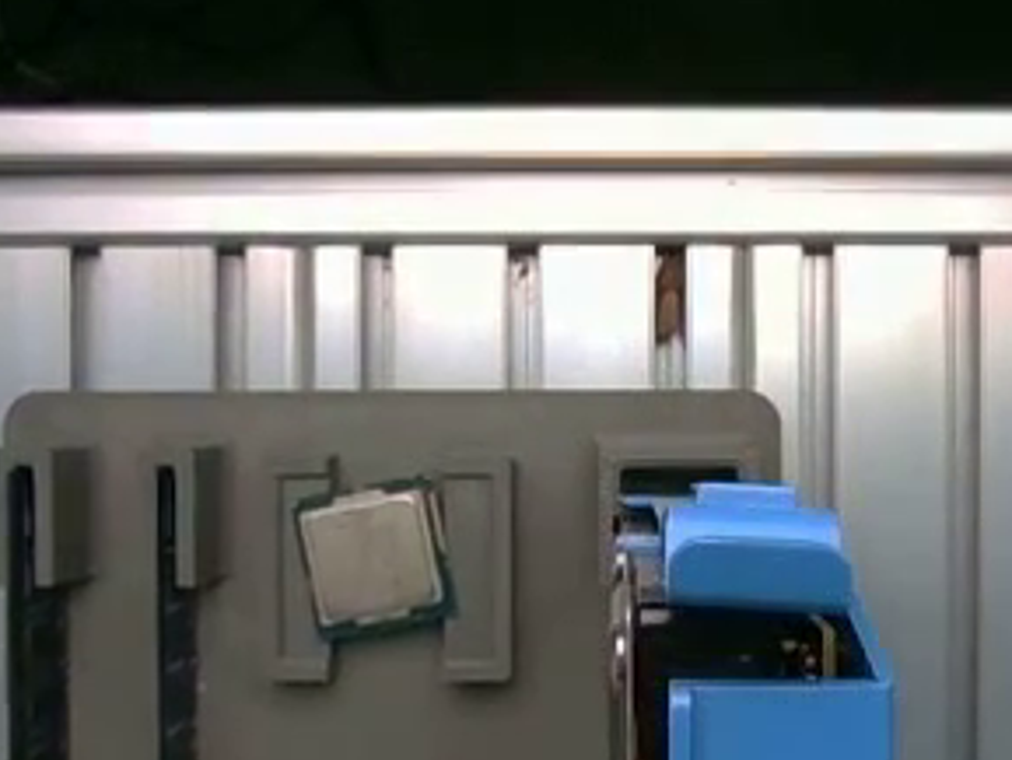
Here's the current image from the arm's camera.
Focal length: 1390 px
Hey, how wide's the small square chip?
1.4 inches
